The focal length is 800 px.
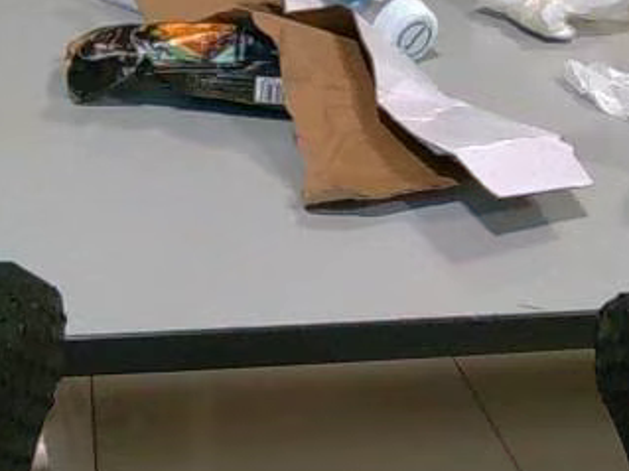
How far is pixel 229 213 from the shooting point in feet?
0.966

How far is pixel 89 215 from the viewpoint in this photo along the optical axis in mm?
284

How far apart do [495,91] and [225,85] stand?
13.1cm

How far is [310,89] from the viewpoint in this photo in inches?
12.88

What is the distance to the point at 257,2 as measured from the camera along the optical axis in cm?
39.6

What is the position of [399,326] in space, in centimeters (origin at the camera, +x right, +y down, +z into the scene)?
(2.8, 3.0, 26.3)

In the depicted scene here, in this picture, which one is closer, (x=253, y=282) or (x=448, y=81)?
(x=253, y=282)

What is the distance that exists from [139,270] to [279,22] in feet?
0.446

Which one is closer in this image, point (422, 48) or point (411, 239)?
point (411, 239)

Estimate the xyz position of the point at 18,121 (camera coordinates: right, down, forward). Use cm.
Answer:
(-12.4, -4.8, 32.7)

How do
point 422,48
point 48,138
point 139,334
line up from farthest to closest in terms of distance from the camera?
point 422,48
point 48,138
point 139,334

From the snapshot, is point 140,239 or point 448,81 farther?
point 448,81

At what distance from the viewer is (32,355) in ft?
0.288

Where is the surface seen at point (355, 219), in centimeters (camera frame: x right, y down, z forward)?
(1.5, -0.6, 29.8)

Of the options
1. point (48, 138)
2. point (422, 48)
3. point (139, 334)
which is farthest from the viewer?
point (422, 48)

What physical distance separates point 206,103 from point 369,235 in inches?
4.43

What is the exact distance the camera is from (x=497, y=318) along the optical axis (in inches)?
10.53

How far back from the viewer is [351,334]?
26.3cm

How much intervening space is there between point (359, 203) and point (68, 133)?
124 mm

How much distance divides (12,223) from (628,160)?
0.815 ft

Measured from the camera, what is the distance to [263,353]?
26.2cm

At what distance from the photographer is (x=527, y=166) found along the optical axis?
0.292m

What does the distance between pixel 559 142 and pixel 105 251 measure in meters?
0.170
